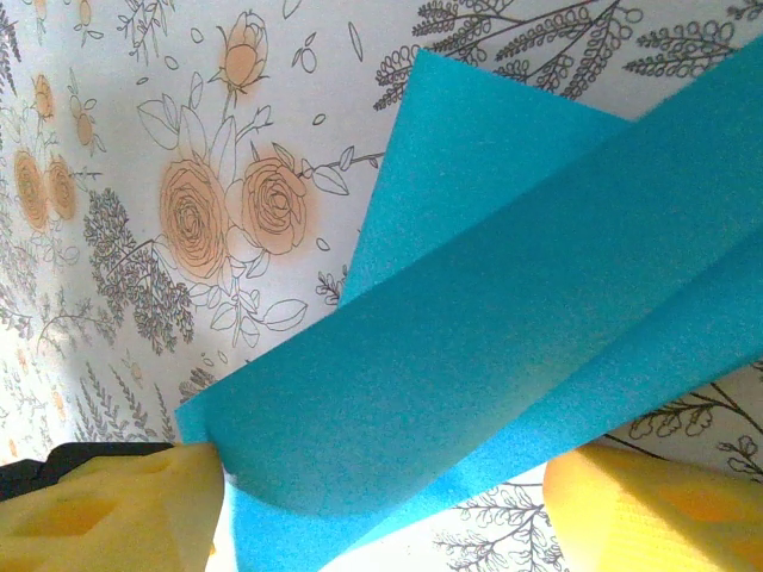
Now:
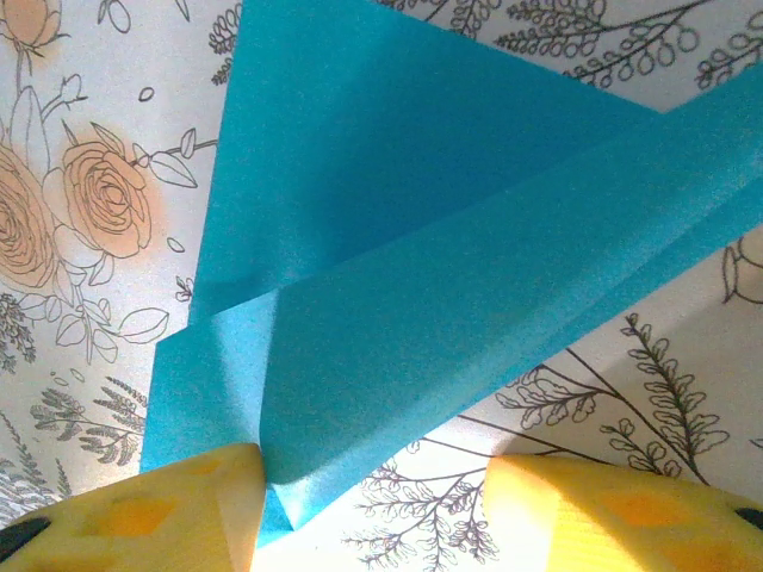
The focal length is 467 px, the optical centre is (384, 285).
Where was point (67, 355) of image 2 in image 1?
[217, 338]
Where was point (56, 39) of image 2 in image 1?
[258, 80]
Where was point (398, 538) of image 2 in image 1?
[491, 546]
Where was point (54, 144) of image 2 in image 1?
[241, 160]
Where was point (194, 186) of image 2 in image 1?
[346, 194]
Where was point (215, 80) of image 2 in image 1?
[376, 106]
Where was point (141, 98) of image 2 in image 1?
[314, 122]
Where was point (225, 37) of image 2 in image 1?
[389, 72]
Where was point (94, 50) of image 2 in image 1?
[285, 87]
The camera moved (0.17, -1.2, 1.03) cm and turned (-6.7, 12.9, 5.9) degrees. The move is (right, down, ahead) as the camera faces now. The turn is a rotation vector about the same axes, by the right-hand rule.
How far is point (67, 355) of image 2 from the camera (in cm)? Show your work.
In image 1: (217, 338)
Lens distortion: small
With the camera's turn undone = (217, 338) rotated by (6.7, -12.9, -5.9) degrees = (92, 310)
Parallax in y = 310 - 355 = -45 px
Pixels from centre = 310 - 285 = 25 px
Depth = (focal length * move down - pixels from centre * move ahead) / parallax = (467 * (-1.2) - 25 * 1.03) / (-45) = (-560.4 - 25.75) / (-45) = -586.15 / (-45) = 13.0 cm
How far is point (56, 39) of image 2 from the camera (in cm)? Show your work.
In image 1: (258, 80)
Lens distortion: small
With the camera's turn undone = (258, 80) rotated by (6.7, -12.9, -5.9) degrees = (95, 8)
Parallax in x = 95 - 56 = 39 px
Pixels from centre = 95 - 384 = -289 px
Depth = (focal length * move right - pixels from centre * move ahead) / parallax = (467 * 0.17 - (-289) * 1.03) / 39 = (79.39 - (-297.67)) / 39 = 377.06 / 39 = 9.7 cm
